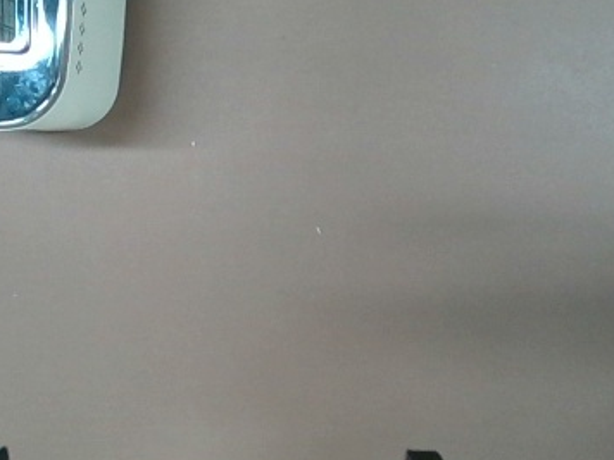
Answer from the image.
Seen from the camera, point (604, 226) lies at a depth of 0.632 m.
From the lens, point (535, 192) is about 0.624 m away.
The distance from the camera to point (185, 252) comes out to 0.617 m.
From the viewpoint of this photo, point (411, 398) is 0.646 m away.
In this image, the depth of point (406, 259) is roughly 0.627 m.
